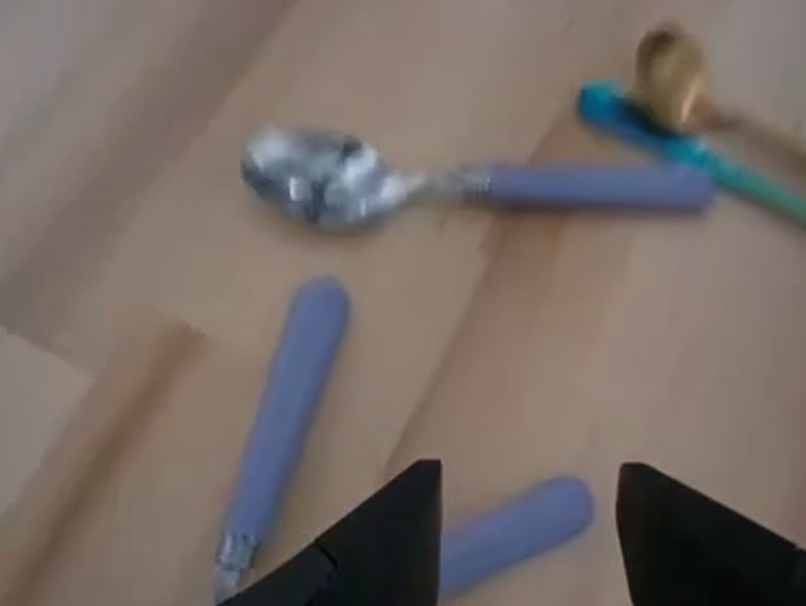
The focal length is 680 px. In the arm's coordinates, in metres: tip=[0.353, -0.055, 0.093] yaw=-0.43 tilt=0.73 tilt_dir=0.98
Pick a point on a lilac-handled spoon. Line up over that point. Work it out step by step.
Lilac-handled spoon: pixel (516, 529)
Where the gripper would land: (467, 565)
Error right in the picture ~ 0.015 m
Error up in the picture ~ 0.010 m
Picture right, in the arm's axes = (cos(yaw), sin(yaw)) = (cos(-0.43), sin(-0.43)) = (0.909, -0.417)
Picture up, in the arm's axes = (-sin(yaw), cos(yaw)) = (0.417, 0.909)
Move = error right * picture right + error up * picture up = 0.015 * (0.909, -0.417) + 0.010 * (0.417, 0.909) = (0.018, 0.003) m
New position = tip + move = (0.353, -0.055) + (0.018, 0.003) = (0.371, -0.052) m
Distance to move = sqrt(0.018**2 + 0.003**2) = 0.018 m
Already lined up (within 0.02 m)? 0.018 < 0.02, so yes
